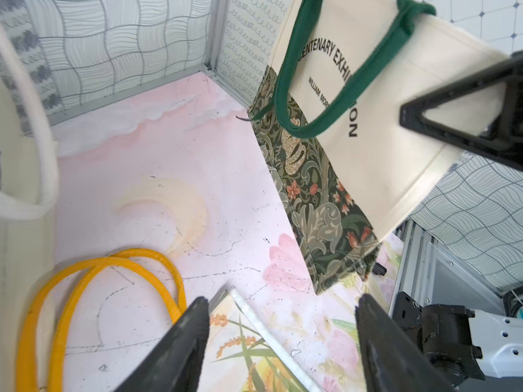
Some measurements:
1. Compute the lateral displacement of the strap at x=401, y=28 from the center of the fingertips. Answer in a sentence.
The horizontal offset in the image from the tool tip to the strap at x=401, y=28 is 82 millimetres to the right.
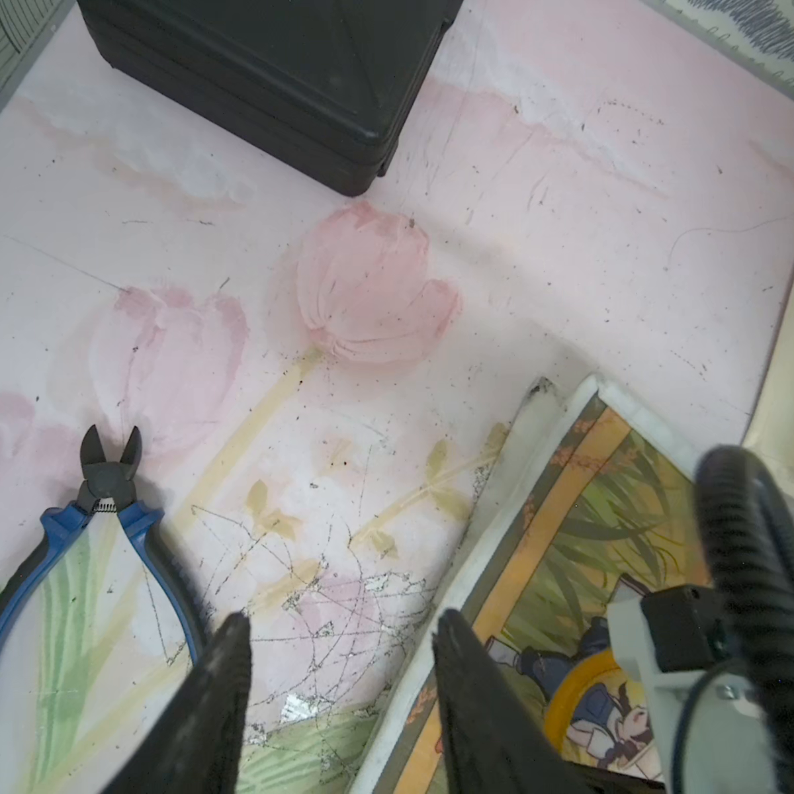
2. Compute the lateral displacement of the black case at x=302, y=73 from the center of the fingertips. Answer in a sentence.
The horizontal offset in the image from the tool tip to the black case at x=302, y=73 is 22 millimetres to the left.
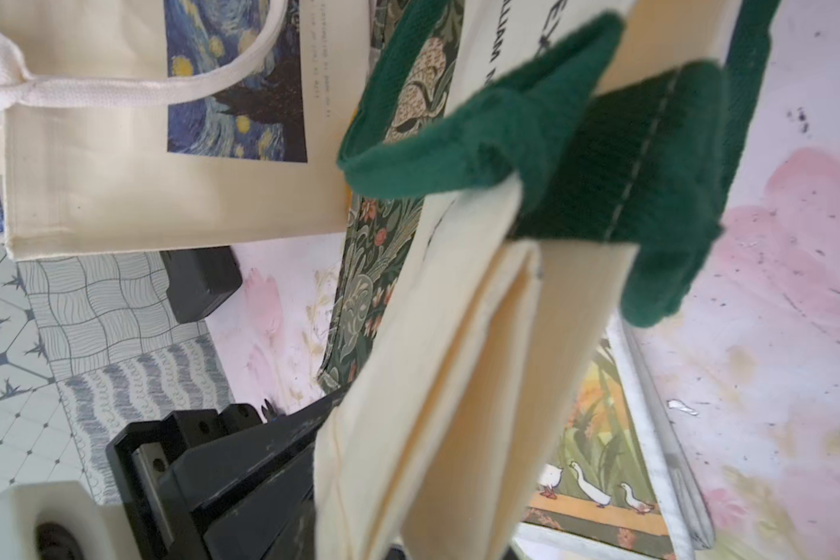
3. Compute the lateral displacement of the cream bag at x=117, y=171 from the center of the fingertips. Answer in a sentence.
The horizontal offset in the image from the tool tip to the cream bag at x=117, y=171 is 177 millimetres to the left.
